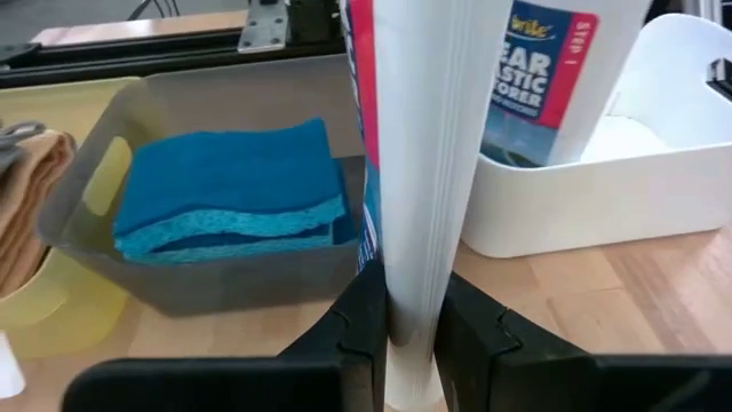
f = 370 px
**dist the white bottle at 570,36 to the towel at 235,193? I need it in m.**
0.152

**How long is the towel at 235,193, as best you can tell? I need it in m.**
0.106

**I'd like the distance from the camera to the towel at 235,193. I need it in m.**
0.173

